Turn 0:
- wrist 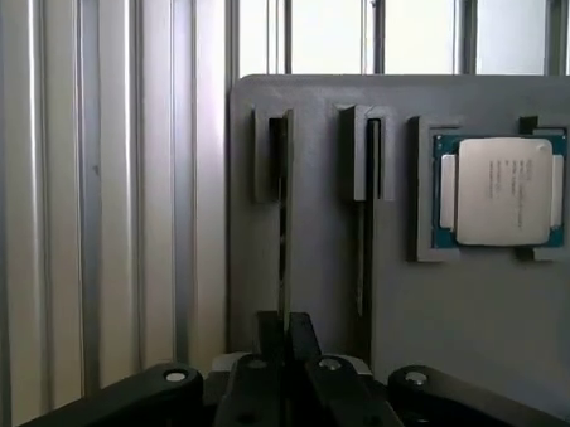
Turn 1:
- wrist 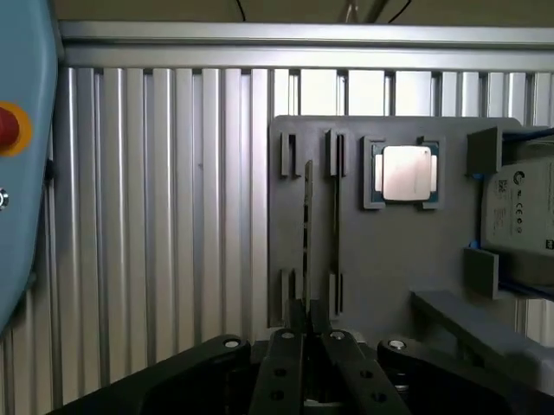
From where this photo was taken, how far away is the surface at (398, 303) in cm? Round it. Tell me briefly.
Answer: Maybe 28 cm.
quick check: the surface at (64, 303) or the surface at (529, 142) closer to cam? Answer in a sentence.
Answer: That's the surface at (529, 142).
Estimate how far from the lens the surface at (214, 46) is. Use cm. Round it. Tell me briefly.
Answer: Roughly 28 cm from the viewpoint.
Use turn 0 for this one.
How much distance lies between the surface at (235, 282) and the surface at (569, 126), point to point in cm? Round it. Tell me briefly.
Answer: approx 15 cm
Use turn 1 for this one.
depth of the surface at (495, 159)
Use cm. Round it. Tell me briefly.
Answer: Around 24 cm.
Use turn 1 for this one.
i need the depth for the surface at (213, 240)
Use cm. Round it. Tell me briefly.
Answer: 28 cm from the camera.
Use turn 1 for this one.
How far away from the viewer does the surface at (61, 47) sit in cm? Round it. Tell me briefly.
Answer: 25 cm or so.
